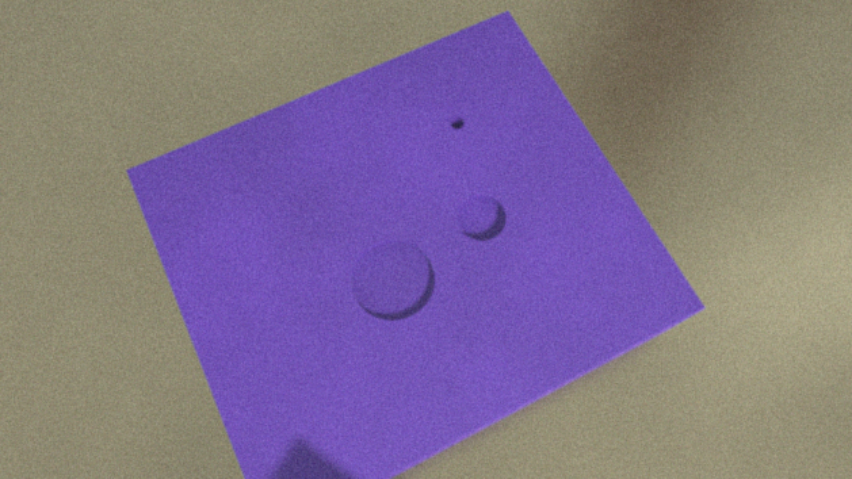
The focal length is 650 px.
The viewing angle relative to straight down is 20 degrees.
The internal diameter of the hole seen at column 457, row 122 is 0.6 cm.
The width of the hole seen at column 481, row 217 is 2.0 cm.
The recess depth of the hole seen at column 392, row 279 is 0.4 cm.
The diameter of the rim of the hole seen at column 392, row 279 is 3.2 cm.
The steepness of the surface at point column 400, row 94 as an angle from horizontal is 0 degrees.
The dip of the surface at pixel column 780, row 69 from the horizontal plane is 0 degrees.
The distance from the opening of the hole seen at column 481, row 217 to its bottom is 0.5 cm.
